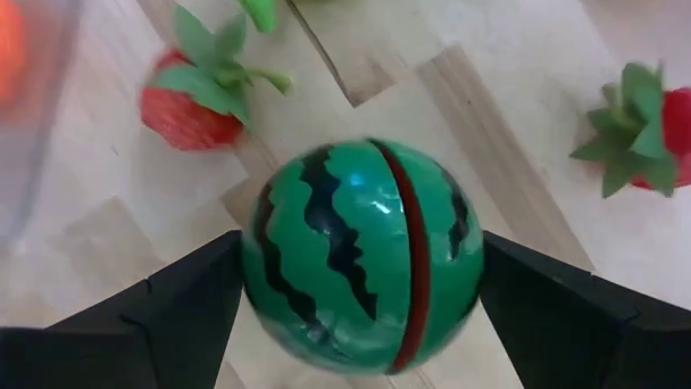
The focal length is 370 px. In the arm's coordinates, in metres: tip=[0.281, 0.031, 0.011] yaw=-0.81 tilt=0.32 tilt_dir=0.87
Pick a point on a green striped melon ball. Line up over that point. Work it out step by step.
Green striped melon ball: at (361, 258)
Where the gripper would land: (368, 243)
Offset right in the picture ≈ -0.002 m
Offset up in the picture ≈ 0.003 m
Picture right, in the arm's axes = (cos(yaw), sin(yaw)) = (cos(-0.81), sin(-0.81)) = (0.689, -0.724)
Picture up, in the arm's axes = (-sin(yaw), cos(yaw)) = (0.724, 0.689)
Move = offset right * picture right + offset up * picture up = -0.002 * (0.689, -0.724) + 0.003 * (0.724, 0.689) = (0.001, 0.004) m
Target = tip + move = (0.281, 0.031) + (0.001, 0.004) = (0.282, 0.035) m
Length of the move = sqrt(0.001^2 + 0.004^2) = 0.004 m
Lined up before moving (within 0.02 m)? 0.004 < 0.02, so yes
